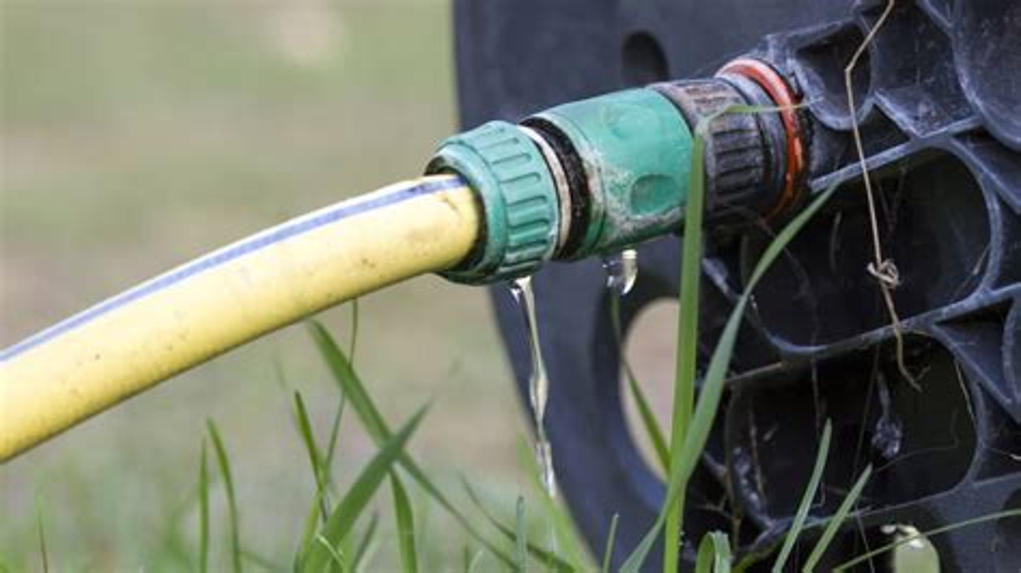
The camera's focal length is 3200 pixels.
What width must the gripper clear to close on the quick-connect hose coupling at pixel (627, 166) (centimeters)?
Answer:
3.2 cm.
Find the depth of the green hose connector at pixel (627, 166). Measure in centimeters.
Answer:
67.2 cm.
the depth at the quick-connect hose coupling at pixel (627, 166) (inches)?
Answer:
26.5 in.
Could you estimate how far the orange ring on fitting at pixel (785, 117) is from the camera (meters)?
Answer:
0.694 m.
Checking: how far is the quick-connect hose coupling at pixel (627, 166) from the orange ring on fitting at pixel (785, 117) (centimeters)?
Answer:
4.3 cm.
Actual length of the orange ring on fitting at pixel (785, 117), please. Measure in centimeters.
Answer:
3.1 cm.
